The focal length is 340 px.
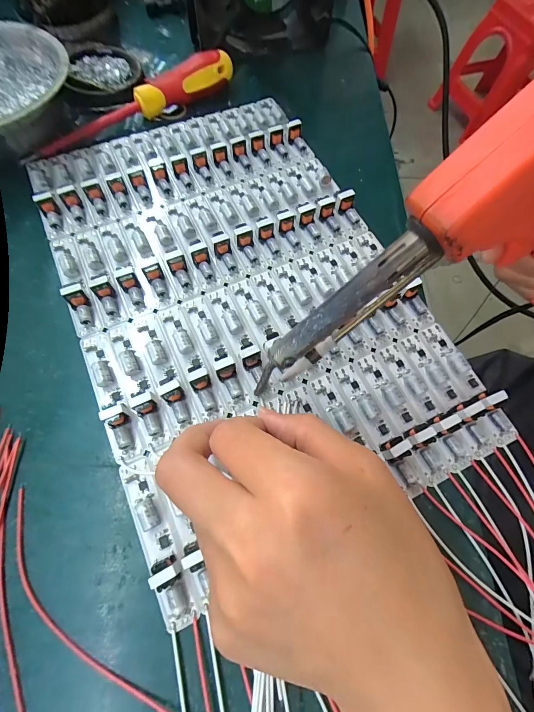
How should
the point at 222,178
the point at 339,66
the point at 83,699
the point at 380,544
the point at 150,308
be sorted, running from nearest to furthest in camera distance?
the point at 380,544 → the point at 83,699 → the point at 150,308 → the point at 222,178 → the point at 339,66

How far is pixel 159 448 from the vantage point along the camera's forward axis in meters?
0.17

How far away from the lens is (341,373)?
0.19 metres

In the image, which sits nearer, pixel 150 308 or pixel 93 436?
pixel 93 436

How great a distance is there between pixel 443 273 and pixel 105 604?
3.981 ft

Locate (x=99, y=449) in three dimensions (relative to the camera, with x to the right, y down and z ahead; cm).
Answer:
(-8.5, 4.7, 17.2)

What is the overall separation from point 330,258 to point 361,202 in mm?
58

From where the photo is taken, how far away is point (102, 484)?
16.6 centimetres

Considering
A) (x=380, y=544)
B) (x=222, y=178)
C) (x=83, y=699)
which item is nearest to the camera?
(x=380, y=544)

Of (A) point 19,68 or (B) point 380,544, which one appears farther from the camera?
(A) point 19,68

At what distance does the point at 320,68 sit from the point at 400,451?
34.8cm

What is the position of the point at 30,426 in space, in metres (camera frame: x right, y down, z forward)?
(-0.122, 0.036, 0.175)

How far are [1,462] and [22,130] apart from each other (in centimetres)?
22.1

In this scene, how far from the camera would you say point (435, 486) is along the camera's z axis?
0.17m

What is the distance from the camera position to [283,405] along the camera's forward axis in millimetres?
182

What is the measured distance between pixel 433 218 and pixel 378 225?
0.394 ft

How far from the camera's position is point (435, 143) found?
53.68 inches

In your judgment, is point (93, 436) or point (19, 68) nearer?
point (93, 436)

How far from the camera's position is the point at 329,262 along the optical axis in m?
0.22

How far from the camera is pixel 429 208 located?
4.79 inches

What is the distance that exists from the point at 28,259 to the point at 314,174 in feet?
0.67

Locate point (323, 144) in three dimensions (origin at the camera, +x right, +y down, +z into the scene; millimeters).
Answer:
(45, -167, 267)

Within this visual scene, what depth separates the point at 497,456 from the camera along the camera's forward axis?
0.580 ft
